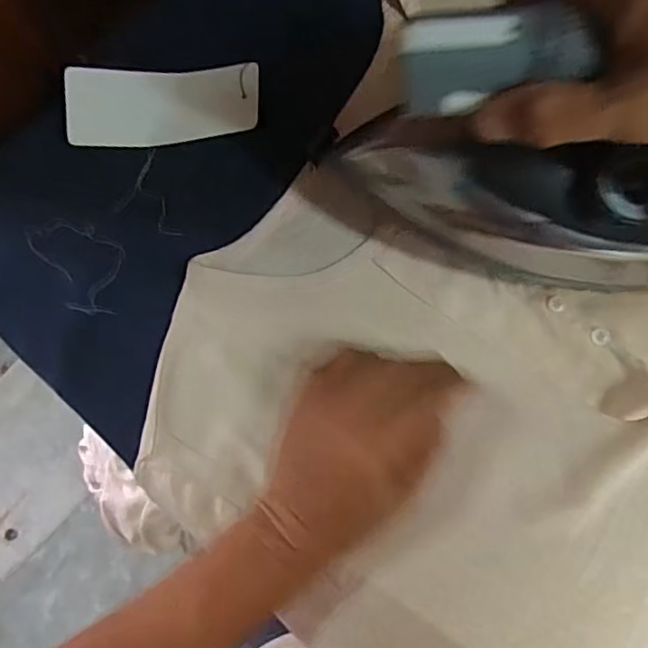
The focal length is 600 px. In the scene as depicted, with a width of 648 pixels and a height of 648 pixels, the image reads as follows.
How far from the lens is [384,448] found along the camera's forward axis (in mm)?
272

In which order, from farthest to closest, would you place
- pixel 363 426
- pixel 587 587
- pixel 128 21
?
pixel 128 21
pixel 587 587
pixel 363 426

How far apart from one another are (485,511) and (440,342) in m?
0.099

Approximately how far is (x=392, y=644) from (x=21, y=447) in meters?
1.111

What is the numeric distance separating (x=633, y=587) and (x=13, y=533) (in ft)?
3.874

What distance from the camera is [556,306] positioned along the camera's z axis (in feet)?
1.155

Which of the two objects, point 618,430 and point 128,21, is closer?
point 618,430

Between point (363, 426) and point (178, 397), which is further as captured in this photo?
point (178, 397)

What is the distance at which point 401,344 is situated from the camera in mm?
359

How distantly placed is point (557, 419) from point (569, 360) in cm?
3.5

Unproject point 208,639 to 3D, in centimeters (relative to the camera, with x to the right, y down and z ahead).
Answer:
(-5.3, 14.6, 27.7)

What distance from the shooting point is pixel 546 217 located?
0.914 ft

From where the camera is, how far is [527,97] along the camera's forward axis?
0.194 meters

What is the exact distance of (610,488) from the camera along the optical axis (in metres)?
0.341

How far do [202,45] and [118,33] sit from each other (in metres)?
0.073

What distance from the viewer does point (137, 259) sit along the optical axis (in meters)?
0.367

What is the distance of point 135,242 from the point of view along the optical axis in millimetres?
370

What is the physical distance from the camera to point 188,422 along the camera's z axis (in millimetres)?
349

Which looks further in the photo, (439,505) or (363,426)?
(439,505)

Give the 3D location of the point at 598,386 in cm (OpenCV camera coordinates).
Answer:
(15.9, 3.6, 34.8)

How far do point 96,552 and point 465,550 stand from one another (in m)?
1.033

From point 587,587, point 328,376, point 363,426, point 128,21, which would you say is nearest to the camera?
point 363,426

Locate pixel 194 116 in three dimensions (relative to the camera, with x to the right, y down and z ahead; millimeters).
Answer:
(-80, -128, 375)
